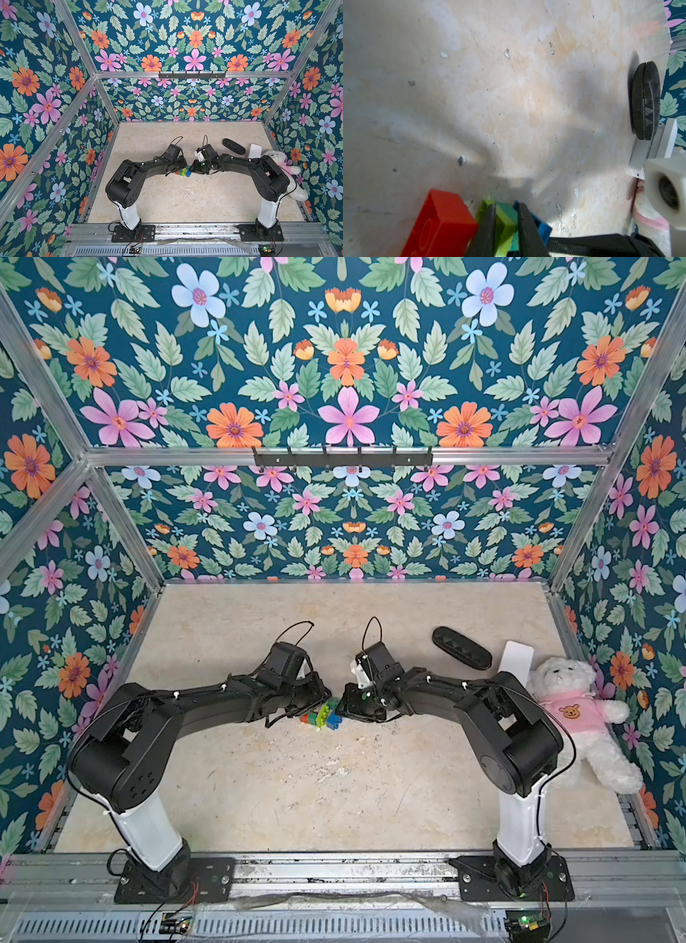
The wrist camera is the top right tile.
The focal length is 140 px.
The left/right displacement of the black oblong case at (644, 102) relative to the tool tip is 251 mm right.
The lime-green brick at (503, 231) lies roughly 26 mm from the fingertips.
Depth-wise, along the approach, the black oblong case at (644, 102) lies in front of the fingers by 196 mm.
